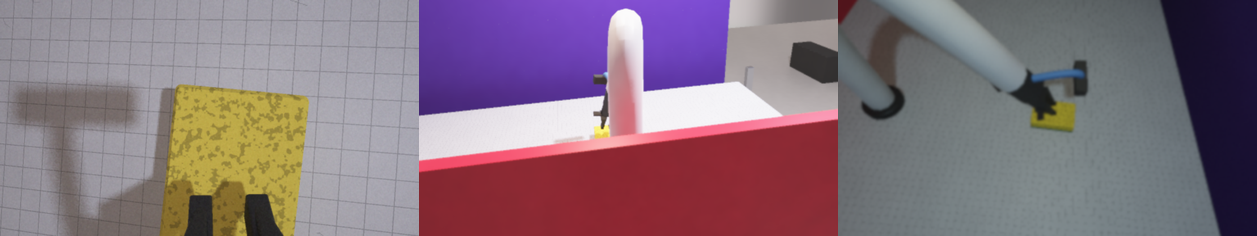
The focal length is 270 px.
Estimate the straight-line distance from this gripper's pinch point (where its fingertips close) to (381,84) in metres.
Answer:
0.109

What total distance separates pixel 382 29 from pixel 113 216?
0.195 m

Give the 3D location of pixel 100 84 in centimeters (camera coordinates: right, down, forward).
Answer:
(-7.1, -2.2, 17.7)

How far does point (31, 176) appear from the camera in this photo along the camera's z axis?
0.605 ft

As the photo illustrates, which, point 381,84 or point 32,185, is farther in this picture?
point 32,185

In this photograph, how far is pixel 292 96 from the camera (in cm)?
13.1

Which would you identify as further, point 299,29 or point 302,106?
point 299,29

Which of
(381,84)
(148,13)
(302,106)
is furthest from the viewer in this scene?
(148,13)

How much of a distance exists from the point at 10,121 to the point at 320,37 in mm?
210

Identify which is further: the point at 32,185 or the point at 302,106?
the point at 32,185

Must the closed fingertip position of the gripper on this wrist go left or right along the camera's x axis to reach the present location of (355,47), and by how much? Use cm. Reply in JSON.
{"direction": "right", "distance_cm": 7.4}

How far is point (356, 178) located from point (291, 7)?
0.105 m

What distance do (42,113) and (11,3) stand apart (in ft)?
0.263

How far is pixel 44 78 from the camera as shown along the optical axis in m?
0.183

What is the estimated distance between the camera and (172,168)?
13.9 cm

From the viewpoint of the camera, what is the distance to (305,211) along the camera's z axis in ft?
0.514

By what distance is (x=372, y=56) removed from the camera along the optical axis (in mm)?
151

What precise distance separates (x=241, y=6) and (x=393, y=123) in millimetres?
109

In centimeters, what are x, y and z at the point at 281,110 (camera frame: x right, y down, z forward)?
(3.5, -0.4, 13.1)

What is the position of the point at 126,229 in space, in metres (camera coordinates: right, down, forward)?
(-0.053, 0.072, 0.174)

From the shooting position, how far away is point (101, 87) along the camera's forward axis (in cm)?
17.7

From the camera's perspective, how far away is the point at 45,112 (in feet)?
0.600

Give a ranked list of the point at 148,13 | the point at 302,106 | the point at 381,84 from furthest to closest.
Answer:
1. the point at 148,13
2. the point at 381,84
3. the point at 302,106

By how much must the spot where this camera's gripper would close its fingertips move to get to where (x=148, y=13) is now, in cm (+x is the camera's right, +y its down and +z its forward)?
(-4.7, -10.4, 5.5)

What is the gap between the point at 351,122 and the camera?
0.502 feet
